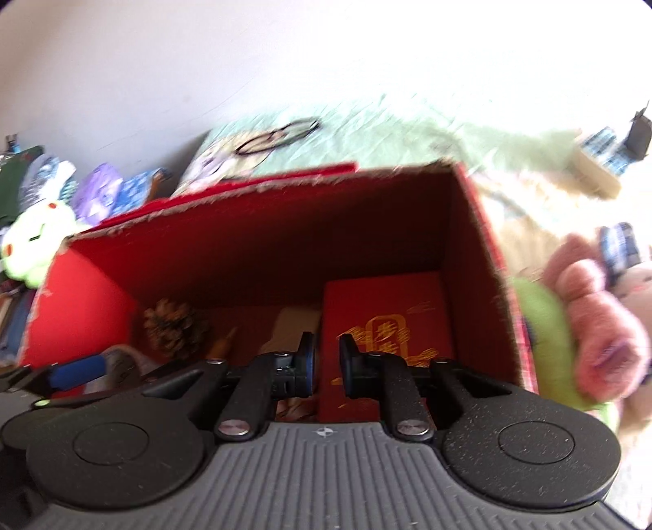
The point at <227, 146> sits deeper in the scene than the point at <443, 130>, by 0.08 meters.
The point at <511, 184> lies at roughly 0.29 meters from the camera.
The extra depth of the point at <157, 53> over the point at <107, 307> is 0.15 meters.
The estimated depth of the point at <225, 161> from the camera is 0.42 meters.
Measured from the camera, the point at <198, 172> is 0.42 meters away.
